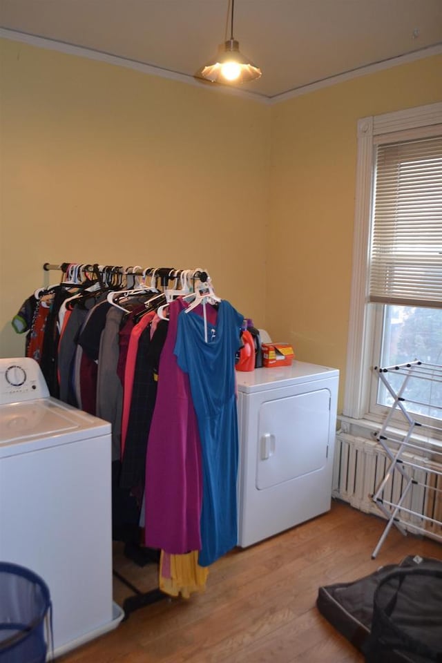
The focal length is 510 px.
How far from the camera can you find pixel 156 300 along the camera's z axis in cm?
226

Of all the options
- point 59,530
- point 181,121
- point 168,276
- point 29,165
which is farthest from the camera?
point 181,121

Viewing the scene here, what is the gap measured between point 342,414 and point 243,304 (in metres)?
1.04

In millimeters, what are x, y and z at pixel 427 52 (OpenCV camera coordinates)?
(1088, -1475, 2674)

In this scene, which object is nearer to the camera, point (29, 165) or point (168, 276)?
point (168, 276)

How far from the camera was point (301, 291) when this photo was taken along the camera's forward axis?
3506 millimetres

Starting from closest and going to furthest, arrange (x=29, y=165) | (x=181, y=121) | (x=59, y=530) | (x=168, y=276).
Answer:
(x=59, y=530)
(x=168, y=276)
(x=29, y=165)
(x=181, y=121)

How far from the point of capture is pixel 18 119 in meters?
2.62

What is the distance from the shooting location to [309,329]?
3.47 m

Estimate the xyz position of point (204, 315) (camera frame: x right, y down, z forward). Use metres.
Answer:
(-0.07, -0.07, 2.07)

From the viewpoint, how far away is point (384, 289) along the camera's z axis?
3014 millimetres

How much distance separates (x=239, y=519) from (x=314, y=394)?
81 cm

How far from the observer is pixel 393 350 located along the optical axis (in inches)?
121

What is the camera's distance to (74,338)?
2.34 metres

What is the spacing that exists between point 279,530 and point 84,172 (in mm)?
2303

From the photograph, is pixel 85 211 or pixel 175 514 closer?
pixel 175 514

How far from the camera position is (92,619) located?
203 cm

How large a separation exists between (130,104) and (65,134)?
45 cm

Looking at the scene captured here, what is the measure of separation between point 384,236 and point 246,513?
1773 millimetres

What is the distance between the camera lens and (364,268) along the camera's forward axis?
3.08 m

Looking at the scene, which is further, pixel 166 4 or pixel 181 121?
pixel 181 121

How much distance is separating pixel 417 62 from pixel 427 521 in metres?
2.53

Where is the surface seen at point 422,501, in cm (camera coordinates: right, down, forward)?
(113, 95, 284)
